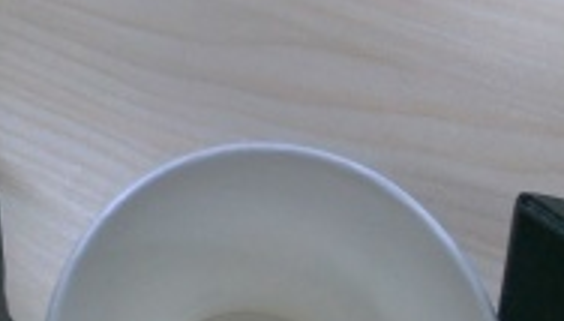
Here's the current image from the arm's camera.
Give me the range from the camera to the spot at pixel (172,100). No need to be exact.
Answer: Roughly 209 millimetres from the viewpoint.
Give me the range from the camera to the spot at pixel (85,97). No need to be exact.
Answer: Roughly 207 millimetres from the viewpoint.
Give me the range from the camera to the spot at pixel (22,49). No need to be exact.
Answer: Roughly 213 millimetres from the viewpoint.
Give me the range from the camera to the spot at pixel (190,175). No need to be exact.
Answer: Roughly 117 millimetres from the viewpoint.
